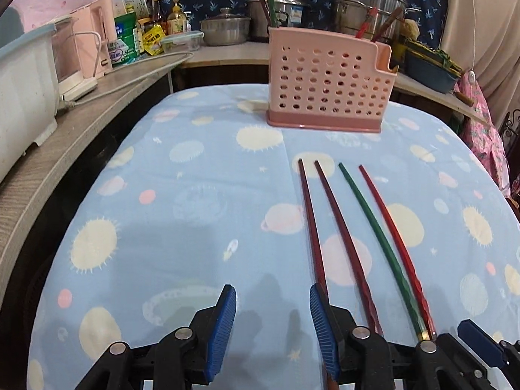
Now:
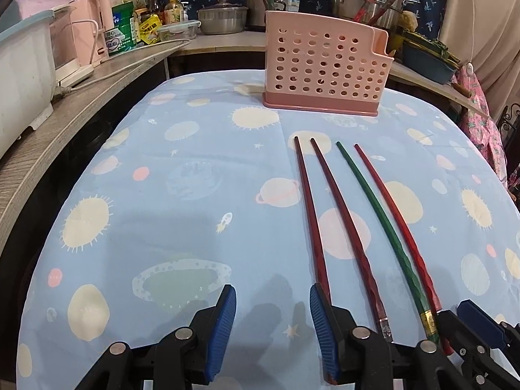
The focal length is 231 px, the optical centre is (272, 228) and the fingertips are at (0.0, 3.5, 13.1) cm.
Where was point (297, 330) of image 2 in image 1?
[300, 354]
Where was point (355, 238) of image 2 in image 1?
[356, 264]
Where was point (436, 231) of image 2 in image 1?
[436, 253]
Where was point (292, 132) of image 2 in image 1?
[296, 154]
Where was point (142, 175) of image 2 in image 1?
[148, 198]
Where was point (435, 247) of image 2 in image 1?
[435, 270]
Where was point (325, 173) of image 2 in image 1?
[328, 198]
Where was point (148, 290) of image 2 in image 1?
[158, 314]
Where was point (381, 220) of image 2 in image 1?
[382, 244]
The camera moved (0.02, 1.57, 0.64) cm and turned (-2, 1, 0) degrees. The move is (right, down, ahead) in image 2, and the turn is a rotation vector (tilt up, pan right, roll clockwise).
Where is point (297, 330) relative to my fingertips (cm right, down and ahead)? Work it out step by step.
Same point in image 1: (300, 354)
Lens distortion: too large to triangulate
Depth by eye: about 13.8 cm
Right of the camera: about 1.6 cm
Down from the camera: about 6.6 cm
From the fingertips = (right, down, depth) - fingertips = (1.6, 6.6, 13.8) - (0.0, 3.5, 13.1) = (1.6, 3.1, 0.7) cm
Between the fingers? no
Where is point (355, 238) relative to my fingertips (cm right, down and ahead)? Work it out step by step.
Same point in image 1: (356, 264)
Lens distortion: too large to triangulate
Depth by eye: about 17.6 cm
Right of the camera: about 6.6 cm
Down from the camera: about 0.8 cm
From the fingertips = (right, down, depth) - fingertips = (6.6, 0.8, 17.6) - (0.0, 3.5, 13.1) = (6.6, -2.7, 4.5) cm
Between the fingers? no
